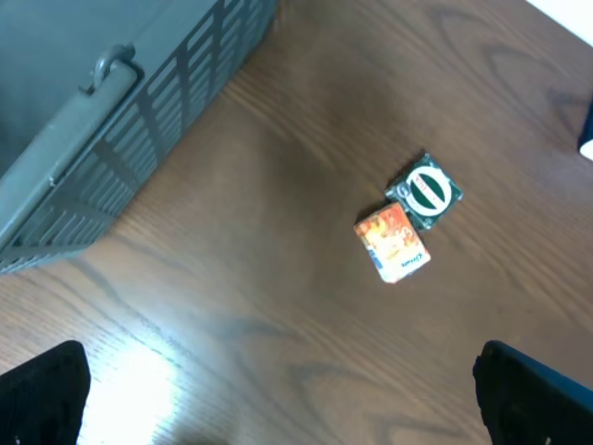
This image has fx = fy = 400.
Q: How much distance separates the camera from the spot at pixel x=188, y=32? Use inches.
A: 8.0 in.
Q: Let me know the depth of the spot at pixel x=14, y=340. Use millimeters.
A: 385 mm.
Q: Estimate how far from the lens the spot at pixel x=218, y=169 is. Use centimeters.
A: 44.5 cm.
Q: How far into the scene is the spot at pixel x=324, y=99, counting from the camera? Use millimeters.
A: 480 mm.
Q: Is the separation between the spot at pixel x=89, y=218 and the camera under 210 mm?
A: No.
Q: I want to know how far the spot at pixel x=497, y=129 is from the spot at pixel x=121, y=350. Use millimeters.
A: 515 mm.
